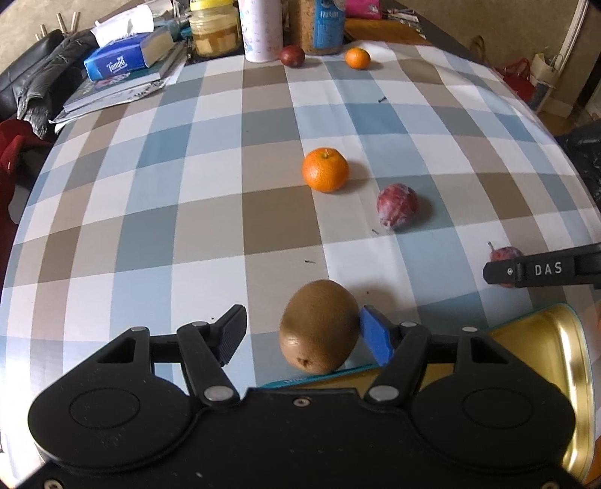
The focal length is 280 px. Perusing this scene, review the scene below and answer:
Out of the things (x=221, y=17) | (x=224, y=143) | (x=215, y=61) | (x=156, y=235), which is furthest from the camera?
(x=215, y=61)

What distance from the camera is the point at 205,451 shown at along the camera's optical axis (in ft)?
0.135

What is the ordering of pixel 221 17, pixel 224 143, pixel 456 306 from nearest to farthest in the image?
1. pixel 456 306
2. pixel 224 143
3. pixel 221 17

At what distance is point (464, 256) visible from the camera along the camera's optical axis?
0.726 ft

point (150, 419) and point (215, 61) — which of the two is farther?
point (215, 61)

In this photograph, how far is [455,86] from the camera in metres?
0.357

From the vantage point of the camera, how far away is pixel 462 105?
0.335 m

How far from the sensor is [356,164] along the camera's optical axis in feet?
0.881

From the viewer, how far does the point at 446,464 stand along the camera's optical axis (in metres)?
0.036

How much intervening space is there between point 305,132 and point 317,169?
0.085m

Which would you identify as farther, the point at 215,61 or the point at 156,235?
the point at 215,61

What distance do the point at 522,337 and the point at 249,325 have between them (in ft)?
0.771

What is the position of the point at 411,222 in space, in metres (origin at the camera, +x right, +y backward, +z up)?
(0.097, -0.237, 0.020)

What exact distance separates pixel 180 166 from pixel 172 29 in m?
0.442

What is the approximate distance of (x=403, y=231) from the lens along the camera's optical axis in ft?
0.763

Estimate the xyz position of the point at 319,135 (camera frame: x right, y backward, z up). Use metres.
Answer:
(0.018, -0.288, 0.119)

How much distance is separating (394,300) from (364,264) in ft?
0.123

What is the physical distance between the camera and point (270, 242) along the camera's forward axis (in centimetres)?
22.9

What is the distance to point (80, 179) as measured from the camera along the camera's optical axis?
272mm

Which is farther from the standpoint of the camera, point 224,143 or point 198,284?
point 224,143

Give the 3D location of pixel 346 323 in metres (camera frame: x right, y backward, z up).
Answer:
(0.023, -0.142, -0.041)

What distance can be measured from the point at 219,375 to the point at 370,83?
40.4cm

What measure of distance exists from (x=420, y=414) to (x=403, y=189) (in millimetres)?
192
